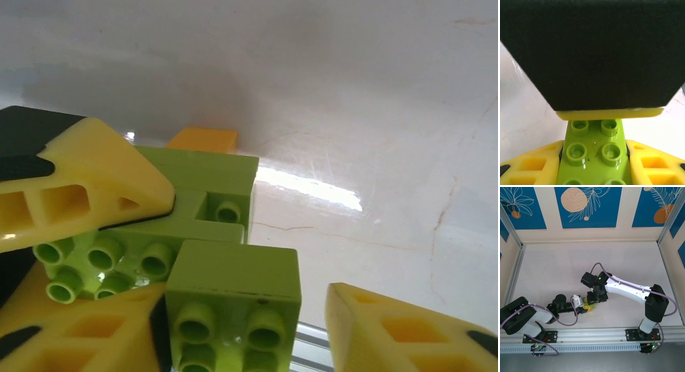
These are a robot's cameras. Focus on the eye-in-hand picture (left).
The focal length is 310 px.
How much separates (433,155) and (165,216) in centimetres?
15.3

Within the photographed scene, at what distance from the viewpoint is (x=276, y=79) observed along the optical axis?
16.4 cm

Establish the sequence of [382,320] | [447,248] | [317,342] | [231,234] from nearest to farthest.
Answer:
1. [382,320]
2. [231,234]
3. [447,248]
4. [317,342]

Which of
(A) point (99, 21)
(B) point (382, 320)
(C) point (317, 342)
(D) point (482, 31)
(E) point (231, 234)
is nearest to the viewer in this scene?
(B) point (382, 320)

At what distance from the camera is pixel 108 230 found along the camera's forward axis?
0.285 feet

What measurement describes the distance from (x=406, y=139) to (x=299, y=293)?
0.437ft

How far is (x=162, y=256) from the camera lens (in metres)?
0.09

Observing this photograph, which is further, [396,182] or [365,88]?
[396,182]

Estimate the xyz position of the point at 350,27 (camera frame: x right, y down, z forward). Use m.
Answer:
(0.050, -0.078, 0.149)

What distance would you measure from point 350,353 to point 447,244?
15.8cm

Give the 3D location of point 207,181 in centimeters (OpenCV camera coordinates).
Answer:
(-1.5, -0.2, 11.6)

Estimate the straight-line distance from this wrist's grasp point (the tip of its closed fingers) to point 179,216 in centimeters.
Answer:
3.3

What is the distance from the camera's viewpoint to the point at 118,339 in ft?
0.20

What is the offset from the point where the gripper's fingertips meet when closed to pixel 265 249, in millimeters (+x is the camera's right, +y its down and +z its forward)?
(3, -16, -11)

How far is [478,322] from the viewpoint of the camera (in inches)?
8.59

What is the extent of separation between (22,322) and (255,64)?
14.7cm

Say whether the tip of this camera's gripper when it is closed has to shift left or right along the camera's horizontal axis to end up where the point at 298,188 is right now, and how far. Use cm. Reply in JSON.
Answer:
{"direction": "right", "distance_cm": 3.0}

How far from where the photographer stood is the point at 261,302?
0.231ft

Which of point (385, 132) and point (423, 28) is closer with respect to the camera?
point (423, 28)

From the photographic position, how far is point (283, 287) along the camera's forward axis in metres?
0.07

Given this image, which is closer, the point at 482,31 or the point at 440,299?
the point at 482,31

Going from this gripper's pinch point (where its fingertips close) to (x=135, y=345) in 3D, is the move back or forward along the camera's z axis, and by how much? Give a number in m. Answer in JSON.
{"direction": "back", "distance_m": 0.031}

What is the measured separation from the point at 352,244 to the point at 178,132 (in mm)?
134

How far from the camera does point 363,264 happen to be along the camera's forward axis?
0.688 ft

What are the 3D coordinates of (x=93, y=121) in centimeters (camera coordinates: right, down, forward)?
(-4.9, -2.1, 9.6)

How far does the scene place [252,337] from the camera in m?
0.07

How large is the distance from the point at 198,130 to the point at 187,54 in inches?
1.64
